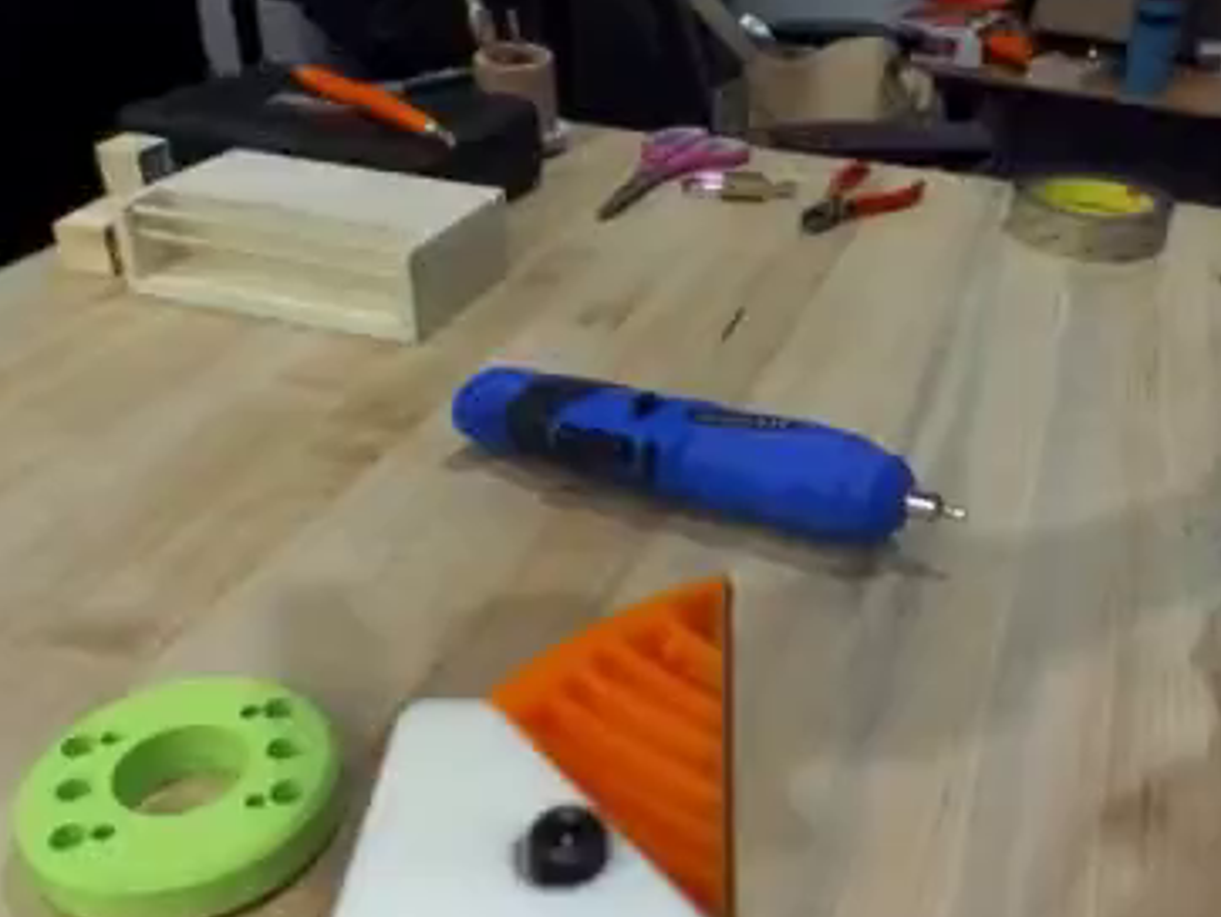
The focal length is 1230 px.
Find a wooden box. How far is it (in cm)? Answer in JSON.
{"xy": [359, 251], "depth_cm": 64.3}
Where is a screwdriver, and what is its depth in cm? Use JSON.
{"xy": [794, 473], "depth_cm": 48.5}
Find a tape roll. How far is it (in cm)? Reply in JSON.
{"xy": [1084, 217], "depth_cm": 79.5}
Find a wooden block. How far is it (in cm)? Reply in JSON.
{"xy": [133, 153], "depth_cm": 72.4}
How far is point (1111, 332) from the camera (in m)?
0.702
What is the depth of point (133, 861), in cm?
33.0
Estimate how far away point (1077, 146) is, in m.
1.984
